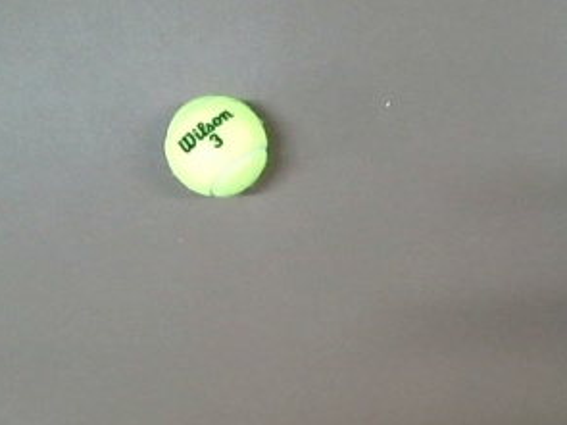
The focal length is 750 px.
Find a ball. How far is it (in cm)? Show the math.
Location: (214, 139)
Opposite edges: (166, 147), (266, 147)
Size in pixels = 266 - 166 = 100 px
Actual size ≈ 6.6 cm
Distance from the camera = focal length × actual size / size in pixels = 750 × 6.6 / 100 = 49.5 cm
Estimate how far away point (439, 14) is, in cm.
52.6
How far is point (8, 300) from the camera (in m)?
0.568
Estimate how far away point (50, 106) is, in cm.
53.9
